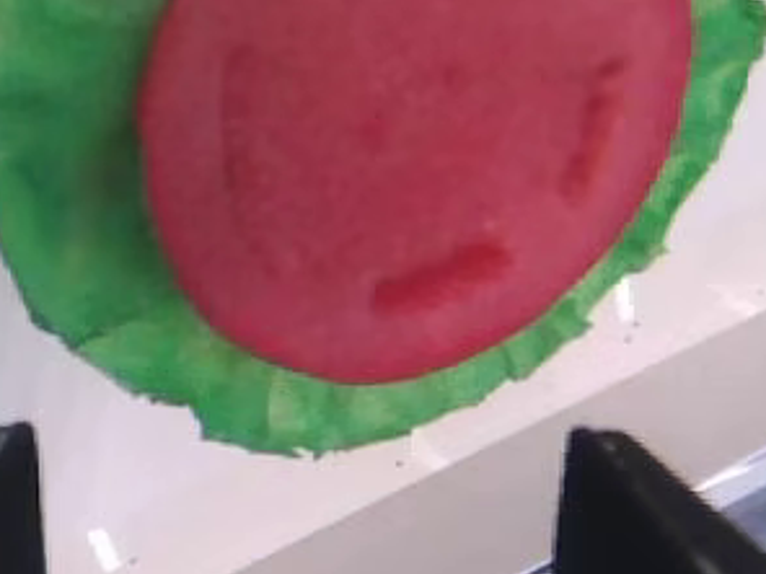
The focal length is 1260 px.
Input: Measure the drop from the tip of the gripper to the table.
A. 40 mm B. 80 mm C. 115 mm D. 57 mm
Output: B. 80 mm
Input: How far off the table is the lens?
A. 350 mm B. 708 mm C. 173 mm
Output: C. 173 mm
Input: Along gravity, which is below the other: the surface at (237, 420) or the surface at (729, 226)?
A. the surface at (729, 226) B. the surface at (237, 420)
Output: A. the surface at (729, 226)
